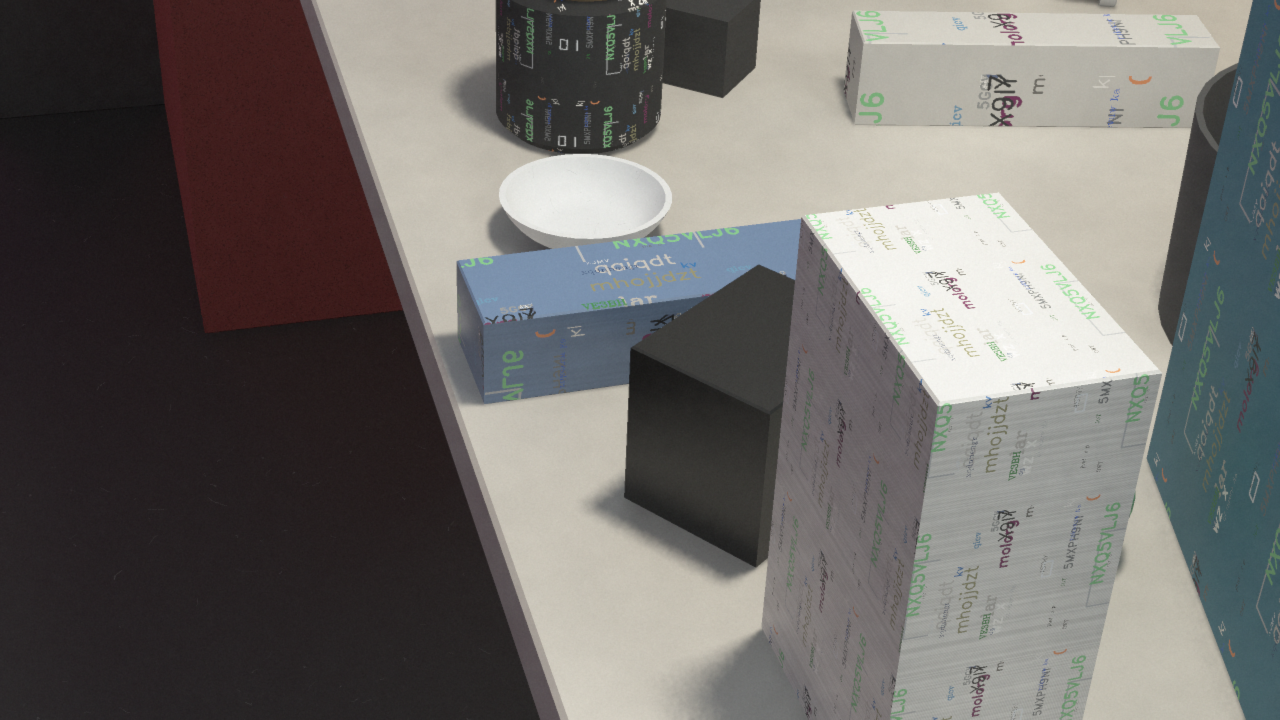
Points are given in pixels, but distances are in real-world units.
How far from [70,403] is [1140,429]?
6.392 ft

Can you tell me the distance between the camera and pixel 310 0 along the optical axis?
3.568ft

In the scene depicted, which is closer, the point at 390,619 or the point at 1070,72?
the point at 1070,72

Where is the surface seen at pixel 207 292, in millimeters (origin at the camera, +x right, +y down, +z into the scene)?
(-537, -84, 2382)

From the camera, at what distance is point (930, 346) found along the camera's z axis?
509 millimetres

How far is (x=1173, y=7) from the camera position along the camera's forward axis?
1.115 m

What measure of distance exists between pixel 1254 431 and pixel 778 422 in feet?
0.511

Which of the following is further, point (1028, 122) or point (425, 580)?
point (425, 580)

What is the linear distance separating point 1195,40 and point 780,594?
47.2 centimetres

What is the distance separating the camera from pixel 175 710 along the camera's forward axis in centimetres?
187.0

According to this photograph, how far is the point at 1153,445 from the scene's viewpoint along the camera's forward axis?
0.737 meters

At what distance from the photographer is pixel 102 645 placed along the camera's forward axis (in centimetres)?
194.2

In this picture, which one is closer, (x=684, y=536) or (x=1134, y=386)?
(x=1134, y=386)

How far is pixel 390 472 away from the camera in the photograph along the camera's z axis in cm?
219.7

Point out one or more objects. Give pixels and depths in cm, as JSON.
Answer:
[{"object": "box", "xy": [1026, 69], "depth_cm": 96.1}]

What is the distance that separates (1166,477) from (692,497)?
0.596ft

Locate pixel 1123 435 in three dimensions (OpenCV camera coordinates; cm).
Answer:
(12.9, 2.0, 51.3)

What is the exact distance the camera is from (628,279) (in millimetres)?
768
